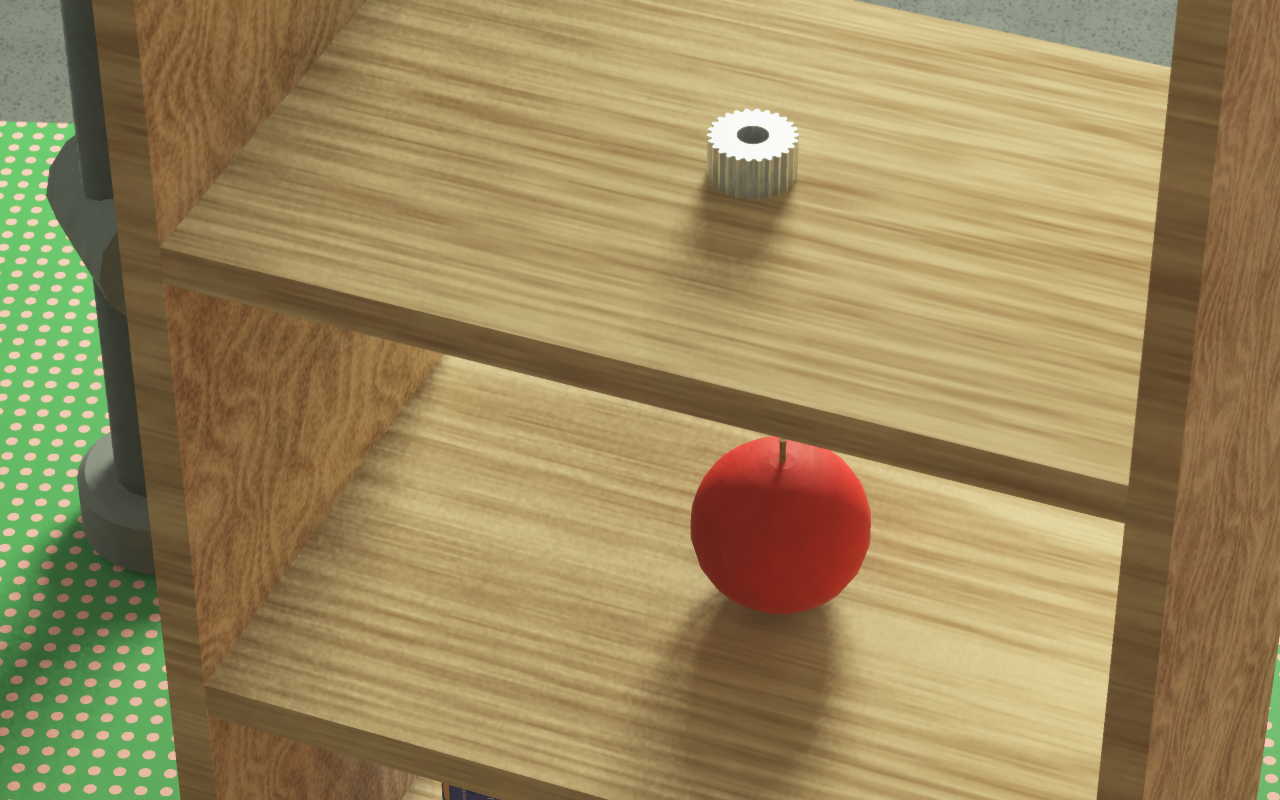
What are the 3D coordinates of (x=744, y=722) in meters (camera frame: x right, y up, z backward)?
(0.039, -0.120, -1.404)

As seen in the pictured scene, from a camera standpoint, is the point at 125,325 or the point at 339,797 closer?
the point at 339,797

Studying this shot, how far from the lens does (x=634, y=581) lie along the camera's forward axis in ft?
4.81

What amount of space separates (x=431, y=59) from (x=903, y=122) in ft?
0.57

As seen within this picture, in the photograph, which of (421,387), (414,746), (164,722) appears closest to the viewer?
(414,746)

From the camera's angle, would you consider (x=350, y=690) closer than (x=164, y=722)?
Yes

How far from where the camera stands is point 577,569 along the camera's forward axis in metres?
1.47

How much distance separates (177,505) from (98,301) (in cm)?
38.5

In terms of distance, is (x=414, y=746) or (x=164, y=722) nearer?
(x=414, y=746)

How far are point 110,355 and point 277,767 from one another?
0.31 m

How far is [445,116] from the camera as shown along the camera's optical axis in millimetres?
1353

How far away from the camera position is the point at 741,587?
142.2 cm

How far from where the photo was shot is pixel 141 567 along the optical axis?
1.79 m

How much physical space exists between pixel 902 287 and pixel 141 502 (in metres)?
0.61

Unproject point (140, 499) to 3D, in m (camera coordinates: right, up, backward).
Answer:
(-0.236, -0.047, -1.791)

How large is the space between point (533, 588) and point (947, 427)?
0.29 metres

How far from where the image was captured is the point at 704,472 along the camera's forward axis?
151.7 centimetres

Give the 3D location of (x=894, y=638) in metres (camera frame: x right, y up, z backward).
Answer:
(0.097, -0.091, -1.440)

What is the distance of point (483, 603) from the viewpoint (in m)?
1.46

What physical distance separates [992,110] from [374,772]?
0.44m

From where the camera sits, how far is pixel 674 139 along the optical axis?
4.401ft

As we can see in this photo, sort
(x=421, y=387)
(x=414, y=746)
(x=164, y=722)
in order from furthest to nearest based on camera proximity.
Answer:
(x=164, y=722), (x=421, y=387), (x=414, y=746)

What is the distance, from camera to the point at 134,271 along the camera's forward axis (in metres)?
1.30
